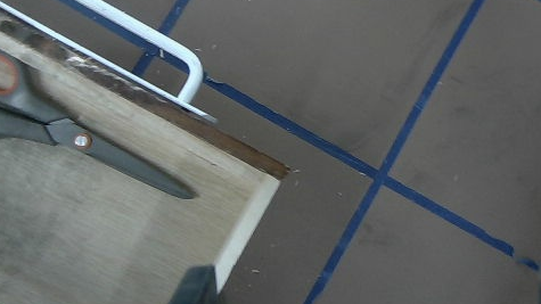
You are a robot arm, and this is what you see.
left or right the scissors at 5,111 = left
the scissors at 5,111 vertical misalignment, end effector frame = up 22 mm
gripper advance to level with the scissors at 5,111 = 179 mm
